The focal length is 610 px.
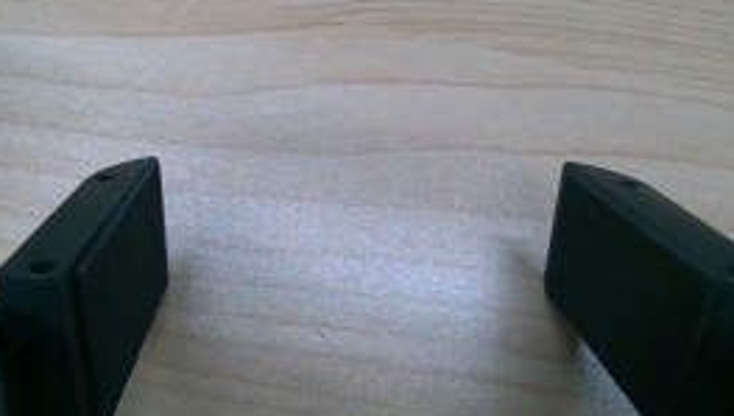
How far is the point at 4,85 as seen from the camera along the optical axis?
11.8 cm

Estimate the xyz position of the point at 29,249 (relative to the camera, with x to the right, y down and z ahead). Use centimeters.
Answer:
(-3.8, 0.5, 6.5)

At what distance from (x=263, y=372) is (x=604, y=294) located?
53mm

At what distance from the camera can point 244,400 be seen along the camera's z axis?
98 mm

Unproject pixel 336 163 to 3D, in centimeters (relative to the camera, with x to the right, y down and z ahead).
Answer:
(-0.6, -0.9, 11.9)

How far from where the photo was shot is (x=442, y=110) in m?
0.127

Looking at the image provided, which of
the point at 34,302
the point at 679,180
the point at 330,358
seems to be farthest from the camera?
the point at 679,180

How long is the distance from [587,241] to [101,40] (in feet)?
0.341

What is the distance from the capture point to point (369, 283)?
10.9cm

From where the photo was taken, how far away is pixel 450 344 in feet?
0.347

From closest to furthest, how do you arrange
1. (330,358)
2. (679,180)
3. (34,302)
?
(34,302) < (330,358) < (679,180)

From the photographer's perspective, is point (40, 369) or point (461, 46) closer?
point (40, 369)

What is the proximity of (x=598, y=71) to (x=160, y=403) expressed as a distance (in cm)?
11.1

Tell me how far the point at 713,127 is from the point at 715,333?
79 millimetres

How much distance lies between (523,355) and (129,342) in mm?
64

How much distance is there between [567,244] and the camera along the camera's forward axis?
0.298 feet

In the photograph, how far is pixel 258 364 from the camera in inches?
3.95

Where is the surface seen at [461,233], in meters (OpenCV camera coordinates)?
(0.017, 0.005, 0.115)

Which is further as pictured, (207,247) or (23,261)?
(207,247)

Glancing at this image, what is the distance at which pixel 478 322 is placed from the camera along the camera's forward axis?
10.8 cm

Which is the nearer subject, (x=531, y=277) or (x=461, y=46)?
(x=531, y=277)

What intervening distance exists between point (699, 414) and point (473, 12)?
96mm

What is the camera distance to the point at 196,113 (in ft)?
0.393
